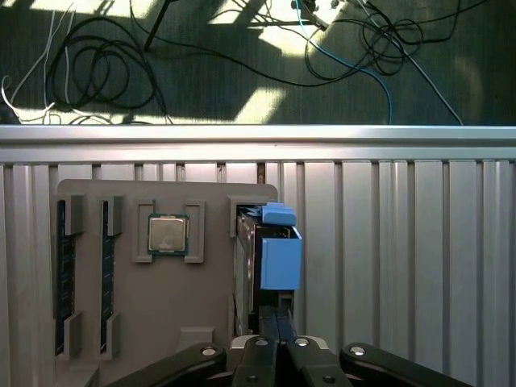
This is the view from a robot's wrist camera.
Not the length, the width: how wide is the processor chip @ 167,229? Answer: ~3.5 cm
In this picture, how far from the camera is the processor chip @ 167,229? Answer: ~29.2 cm
